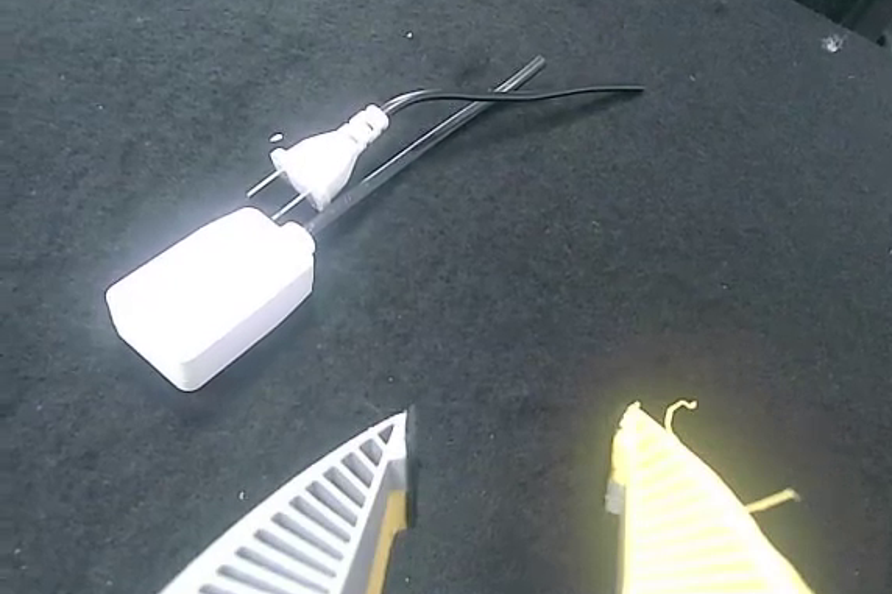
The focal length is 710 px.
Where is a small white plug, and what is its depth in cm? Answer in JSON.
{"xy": [317, 167], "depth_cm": 23.1}
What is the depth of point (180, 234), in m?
0.223
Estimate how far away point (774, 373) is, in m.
0.247
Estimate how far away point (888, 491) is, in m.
0.231
